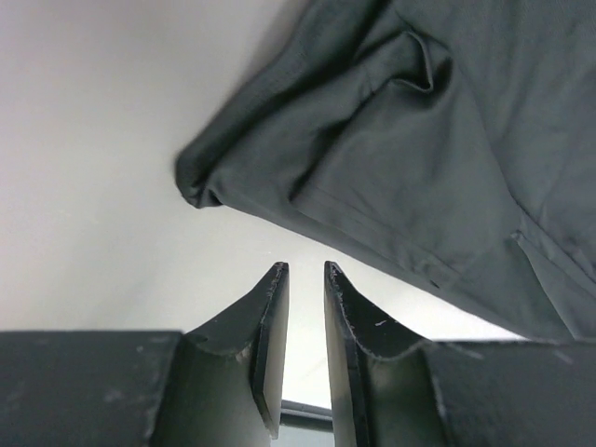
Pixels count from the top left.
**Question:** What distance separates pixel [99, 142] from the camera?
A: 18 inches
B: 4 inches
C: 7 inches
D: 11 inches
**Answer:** C

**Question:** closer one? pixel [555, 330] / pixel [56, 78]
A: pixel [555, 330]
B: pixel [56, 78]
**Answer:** B

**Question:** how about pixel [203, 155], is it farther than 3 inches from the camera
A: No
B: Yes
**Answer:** B

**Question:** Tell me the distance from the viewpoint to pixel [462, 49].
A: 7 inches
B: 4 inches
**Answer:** A

